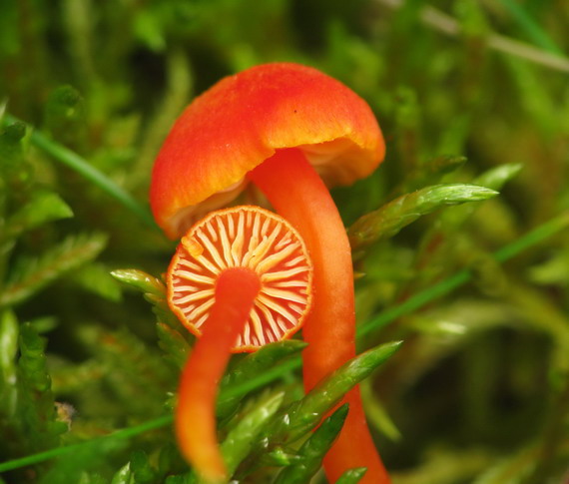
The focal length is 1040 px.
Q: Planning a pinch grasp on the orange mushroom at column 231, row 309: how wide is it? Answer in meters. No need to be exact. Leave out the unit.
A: 0.01
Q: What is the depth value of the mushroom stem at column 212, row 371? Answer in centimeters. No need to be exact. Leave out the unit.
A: 6
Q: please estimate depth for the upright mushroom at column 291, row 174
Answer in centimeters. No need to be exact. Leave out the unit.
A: 7
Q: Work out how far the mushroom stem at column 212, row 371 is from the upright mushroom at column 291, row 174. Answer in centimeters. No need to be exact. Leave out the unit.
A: 2
